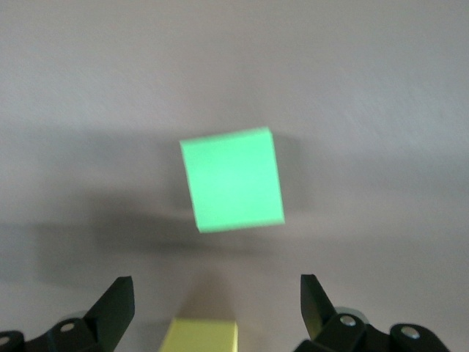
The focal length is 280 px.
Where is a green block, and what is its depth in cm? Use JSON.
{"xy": [231, 172], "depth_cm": 18.6}
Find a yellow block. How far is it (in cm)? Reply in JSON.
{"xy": [217, 331], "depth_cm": 26.0}
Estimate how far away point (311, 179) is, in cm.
24.4
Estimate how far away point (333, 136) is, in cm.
23.7
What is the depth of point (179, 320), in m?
0.273
